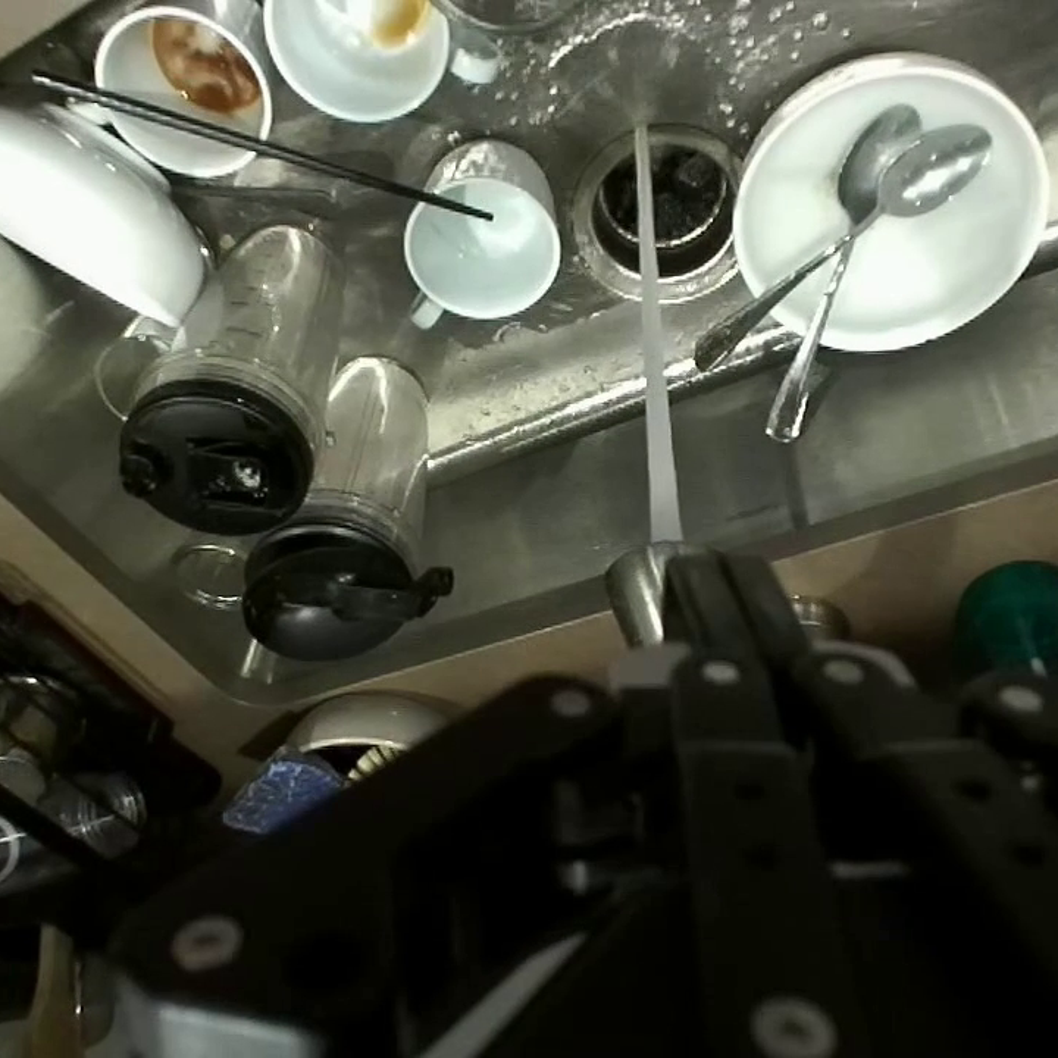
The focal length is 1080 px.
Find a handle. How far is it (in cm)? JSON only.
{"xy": [791, 398], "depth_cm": 66.1}
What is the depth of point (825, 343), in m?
0.643
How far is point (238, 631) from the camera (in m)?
0.722
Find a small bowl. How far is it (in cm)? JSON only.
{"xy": [27, 166], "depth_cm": 54.6}
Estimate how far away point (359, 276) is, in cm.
68.2
